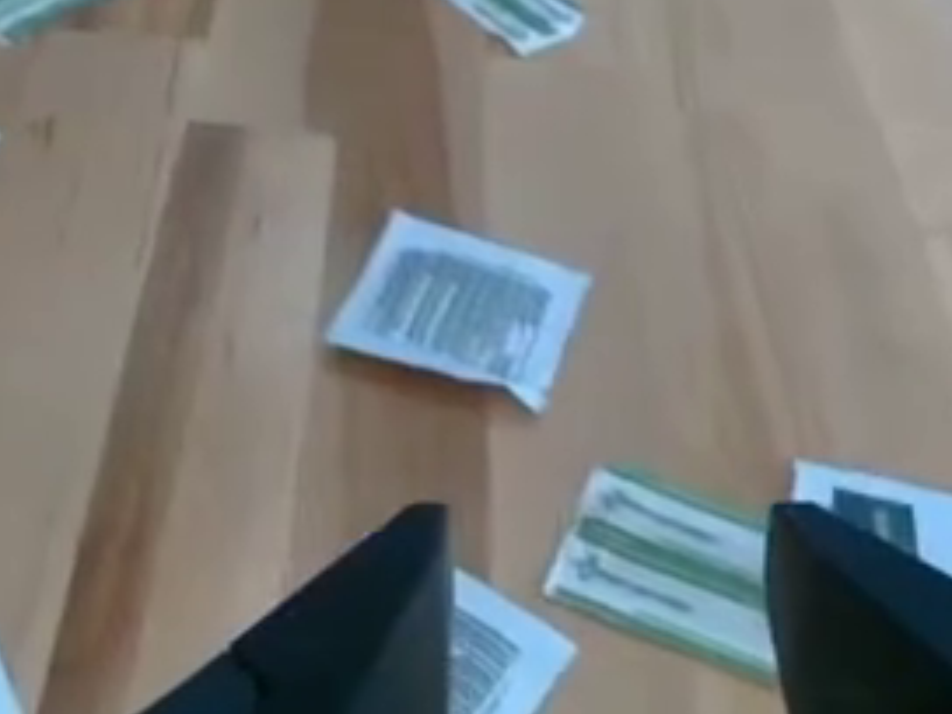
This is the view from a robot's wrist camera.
Would a block dropped immediately to the image-left of the square sachet near column 467, row 302 crowd the space between the square sachet near column 467, row 302 and the pale-green striped wrapper? Format: JSON -> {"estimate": "no"}
Which side of the pale-green striped wrapper needs a block so the square sachet near column 467, row 302 can't slide sideways into it, left or right, from the camera's view? Format: JSON -> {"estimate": "left"}
